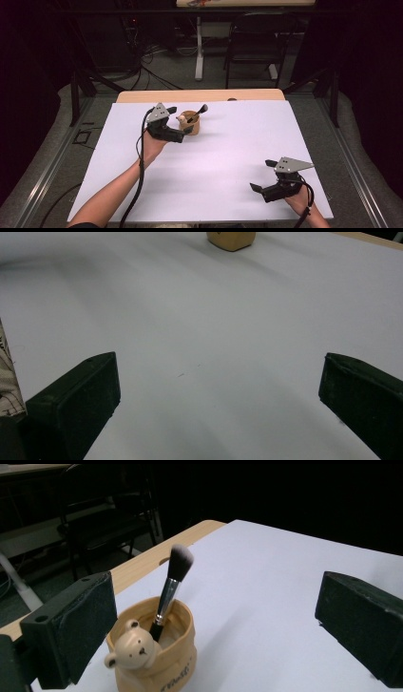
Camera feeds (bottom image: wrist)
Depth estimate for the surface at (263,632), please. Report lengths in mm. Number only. 267
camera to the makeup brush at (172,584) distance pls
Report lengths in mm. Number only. 196
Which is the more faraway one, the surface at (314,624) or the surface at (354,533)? surface at (354,533)
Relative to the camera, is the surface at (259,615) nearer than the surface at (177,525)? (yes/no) Yes
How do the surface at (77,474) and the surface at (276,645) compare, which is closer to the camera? surface at (276,645)
